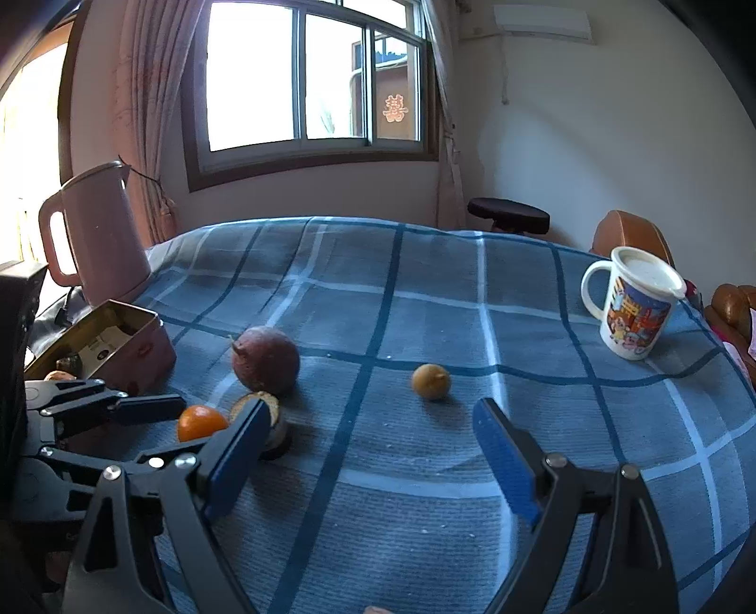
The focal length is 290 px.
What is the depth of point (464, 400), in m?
0.195
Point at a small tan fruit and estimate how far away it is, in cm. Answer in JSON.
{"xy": [431, 380], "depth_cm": 19.2}
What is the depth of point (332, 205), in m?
1.508
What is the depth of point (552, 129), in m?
1.509
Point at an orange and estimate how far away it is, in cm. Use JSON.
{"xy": [198, 421], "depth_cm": 14.4}
